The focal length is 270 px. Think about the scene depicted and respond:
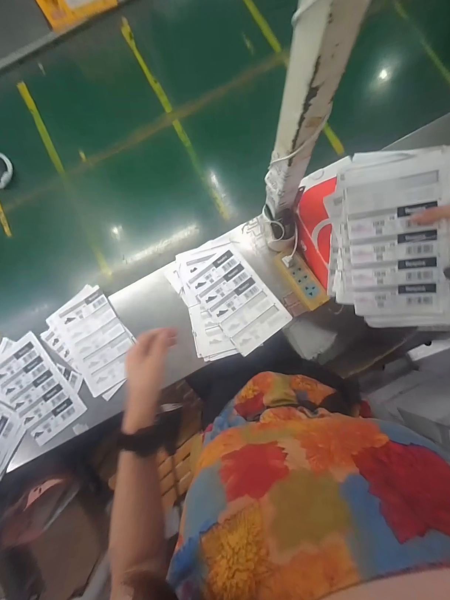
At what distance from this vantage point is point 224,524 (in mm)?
204

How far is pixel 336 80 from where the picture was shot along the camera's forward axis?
10.80 inches

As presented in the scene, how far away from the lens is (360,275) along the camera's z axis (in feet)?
1.590

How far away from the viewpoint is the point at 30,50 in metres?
0.810

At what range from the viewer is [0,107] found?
0.856 meters

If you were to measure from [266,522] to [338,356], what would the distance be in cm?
95.3

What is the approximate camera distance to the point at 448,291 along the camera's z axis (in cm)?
43.8

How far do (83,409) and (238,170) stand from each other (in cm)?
88.1

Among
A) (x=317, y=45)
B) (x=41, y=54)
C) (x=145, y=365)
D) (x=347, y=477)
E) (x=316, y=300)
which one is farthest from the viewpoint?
(x=41, y=54)

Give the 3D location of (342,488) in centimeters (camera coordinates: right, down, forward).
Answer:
(8.7, 14.0, 20.0)

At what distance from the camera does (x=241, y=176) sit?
971 mm

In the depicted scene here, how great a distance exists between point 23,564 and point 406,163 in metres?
1.626

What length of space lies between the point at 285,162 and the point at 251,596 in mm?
459

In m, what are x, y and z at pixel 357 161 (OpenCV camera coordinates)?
(0.221, -0.232, 0.451)

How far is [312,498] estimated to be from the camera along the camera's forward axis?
0.201 metres

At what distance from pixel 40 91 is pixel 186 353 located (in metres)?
0.952

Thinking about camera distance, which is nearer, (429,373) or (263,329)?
(263,329)

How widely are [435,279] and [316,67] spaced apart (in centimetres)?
37.3

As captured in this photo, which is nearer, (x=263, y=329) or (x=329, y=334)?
(x=263, y=329)

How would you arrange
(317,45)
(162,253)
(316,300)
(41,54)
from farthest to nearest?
(41,54) → (162,253) → (316,300) → (317,45)

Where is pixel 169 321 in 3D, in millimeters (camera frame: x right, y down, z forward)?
(-137, 54, 662)

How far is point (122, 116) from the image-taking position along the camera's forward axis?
3.593ft
